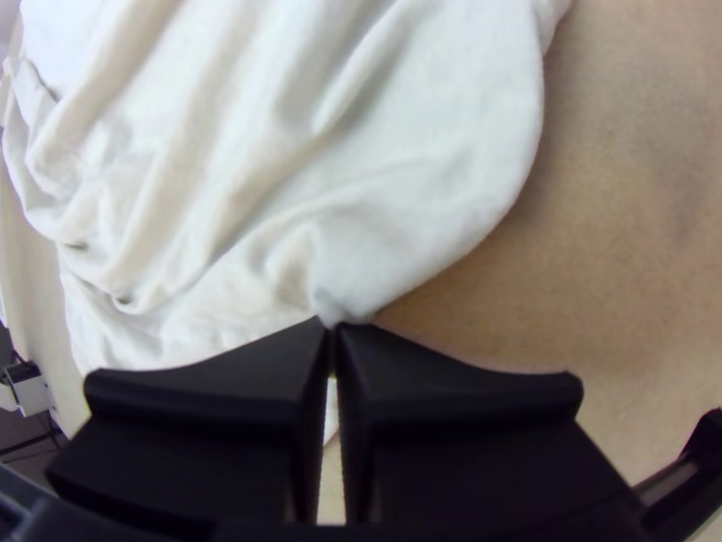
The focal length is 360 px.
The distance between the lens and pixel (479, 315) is 9.7 cm.
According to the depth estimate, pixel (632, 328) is 8.0 cm from the camera.
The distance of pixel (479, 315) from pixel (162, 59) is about 15.5 cm.
